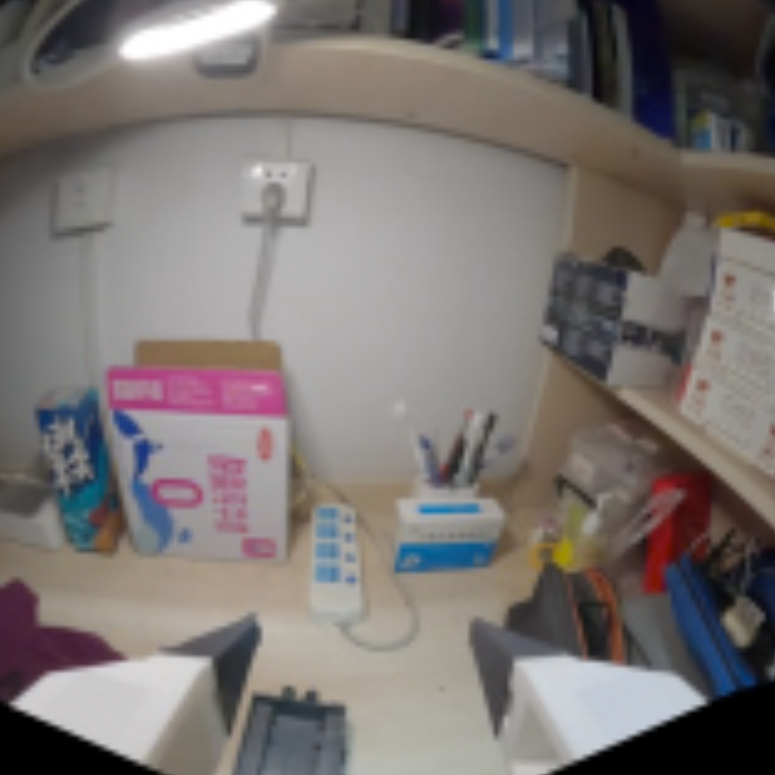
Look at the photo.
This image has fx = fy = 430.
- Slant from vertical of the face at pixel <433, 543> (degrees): 1
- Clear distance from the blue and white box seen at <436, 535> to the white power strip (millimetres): 49
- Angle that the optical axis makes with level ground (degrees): 20
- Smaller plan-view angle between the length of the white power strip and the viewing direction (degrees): 11
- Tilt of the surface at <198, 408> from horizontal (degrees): 89
